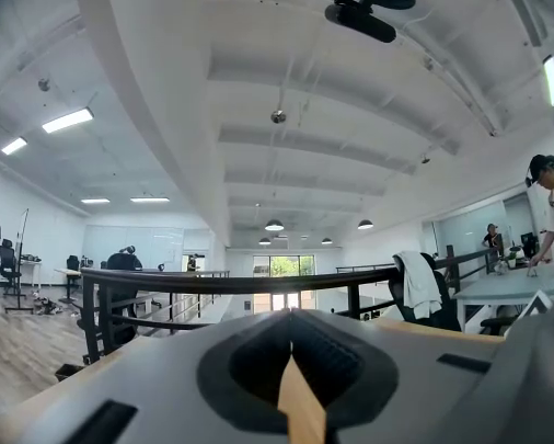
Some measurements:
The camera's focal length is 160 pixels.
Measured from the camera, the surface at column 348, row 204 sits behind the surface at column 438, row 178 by 2.35 m.
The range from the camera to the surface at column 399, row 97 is 1.97 m.
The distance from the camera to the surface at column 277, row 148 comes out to 3.49 m.
